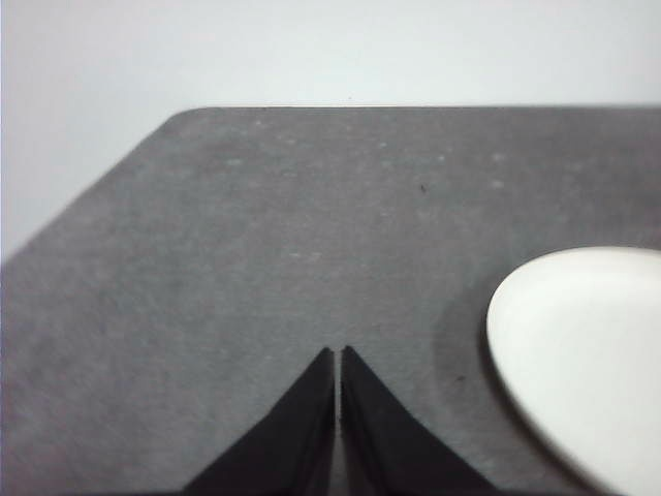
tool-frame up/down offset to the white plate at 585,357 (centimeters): down by 8.7
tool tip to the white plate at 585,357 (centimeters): 21.7
